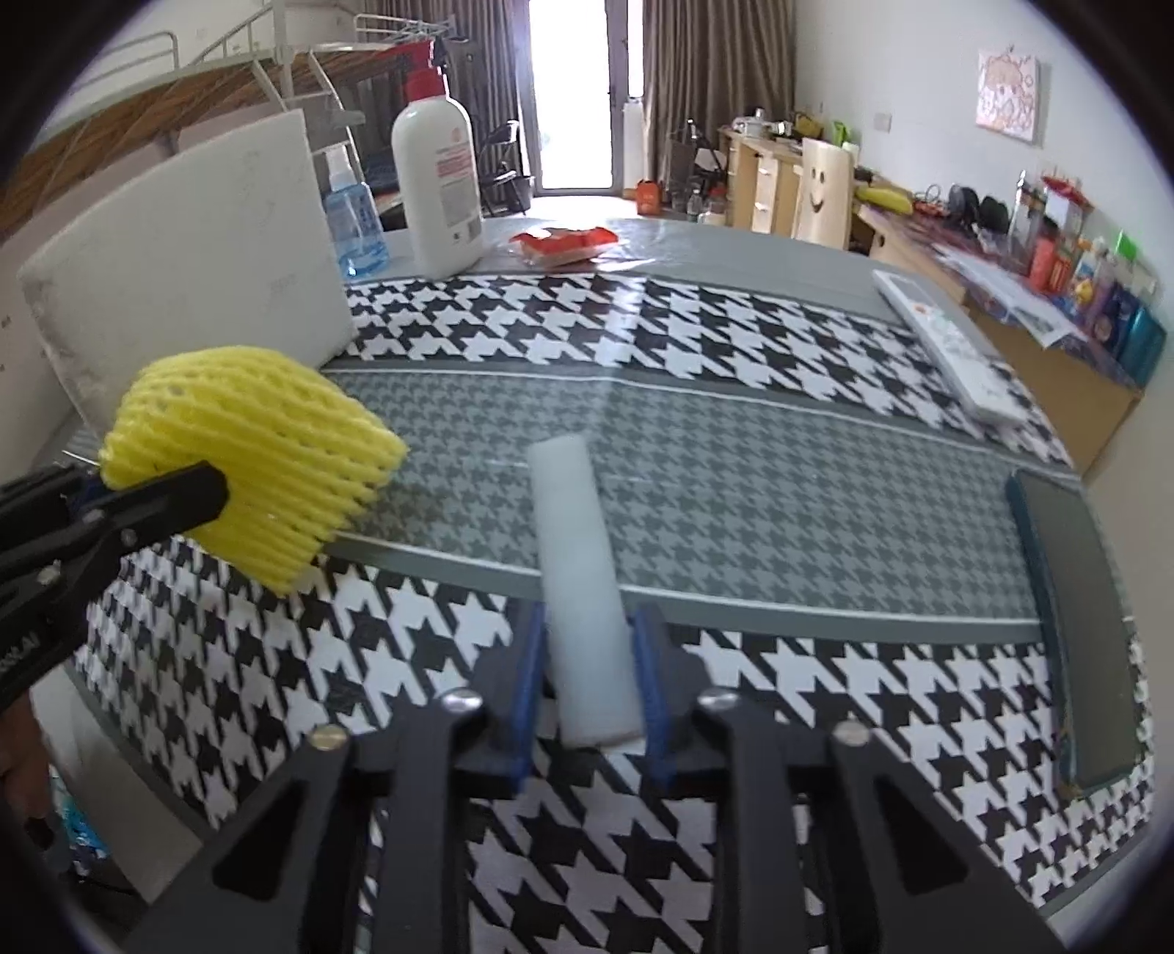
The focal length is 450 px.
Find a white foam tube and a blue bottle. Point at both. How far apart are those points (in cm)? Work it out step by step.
White foam tube: at (593, 671), depth ≈ 11.5 cm
Blue bottle: at (352, 216), depth ≈ 29.7 cm
Offset in the image plane ≈ 36.0 cm
Depth offset = 29.7 - 11.5 = 18.2 cm
Total distance = √(offset in the image plane² + depth offset²) = √(36.0² + 18.2²) = 40.3 cm
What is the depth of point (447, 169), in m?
0.24
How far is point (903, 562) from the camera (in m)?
0.14
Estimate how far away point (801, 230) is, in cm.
94.7
